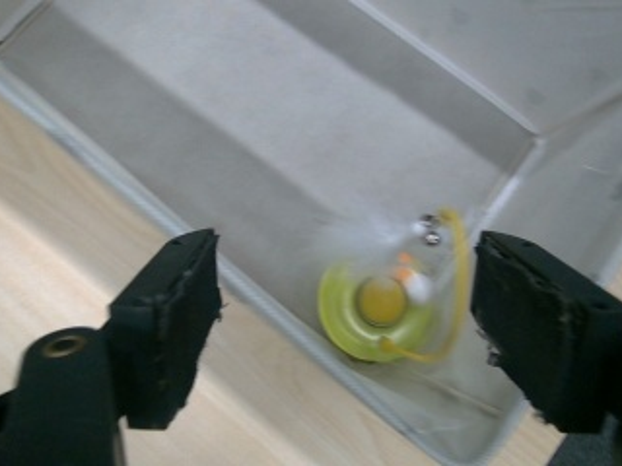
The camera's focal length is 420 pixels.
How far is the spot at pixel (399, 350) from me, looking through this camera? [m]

Around 0.344 m.

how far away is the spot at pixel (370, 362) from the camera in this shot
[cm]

Around 35.2 cm.

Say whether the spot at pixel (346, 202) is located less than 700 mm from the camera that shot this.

Yes.

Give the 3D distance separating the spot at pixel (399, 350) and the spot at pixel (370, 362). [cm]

Around 2.7 cm.

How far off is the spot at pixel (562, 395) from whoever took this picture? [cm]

Around 7.2 cm.

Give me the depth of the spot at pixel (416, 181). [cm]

Around 37.7 cm.

